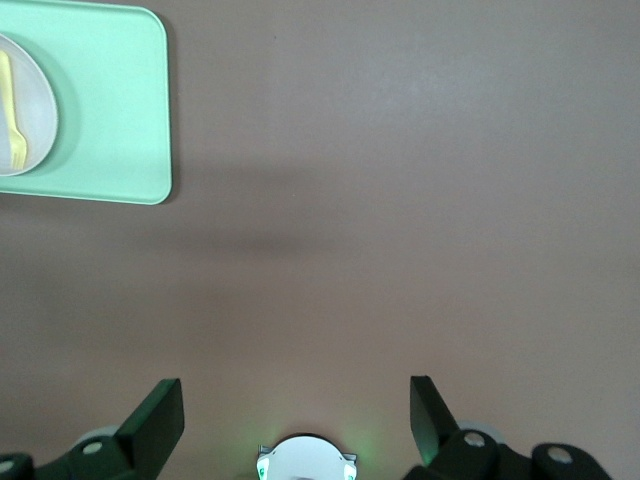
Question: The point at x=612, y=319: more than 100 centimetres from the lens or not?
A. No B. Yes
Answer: A. No

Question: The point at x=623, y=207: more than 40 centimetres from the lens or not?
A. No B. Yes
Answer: B. Yes

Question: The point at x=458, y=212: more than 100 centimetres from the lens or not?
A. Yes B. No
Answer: B. No

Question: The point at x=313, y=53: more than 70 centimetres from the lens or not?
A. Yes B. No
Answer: B. No

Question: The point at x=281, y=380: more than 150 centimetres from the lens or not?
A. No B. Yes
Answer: A. No

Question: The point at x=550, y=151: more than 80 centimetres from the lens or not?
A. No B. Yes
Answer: A. No

